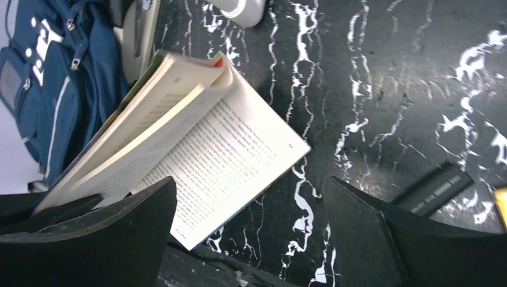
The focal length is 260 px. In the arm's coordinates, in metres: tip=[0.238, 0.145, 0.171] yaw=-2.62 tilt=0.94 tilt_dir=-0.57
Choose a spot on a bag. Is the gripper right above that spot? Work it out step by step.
Bag: at (64, 86)
Going straight down, the gripper lands at: (323, 152)
Offset right in the image ≈ -0.334 m
Offset up in the image ≈ 0.086 m
Image right, in the arm's axes = (cos(yaw), sin(yaw)) = (cos(-2.62), sin(-2.62)) = (-0.867, -0.498)
Image up, in the arm's axes = (-sin(yaw), cos(yaw)) = (0.498, -0.867)
Move = offset right · image right + offset up · image up = -0.334 · (-0.867, -0.498) + 0.086 · (0.498, -0.867) = (0.332, 0.092) m
Target = tip + move = (0.238, 0.145) + (0.332, 0.092) = (0.570, 0.237) m
Distance to move = √(0.332² + 0.092²) = 0.345 m
Lined up (within 0.02 m)? 0.345 ≥ 0.02, so no
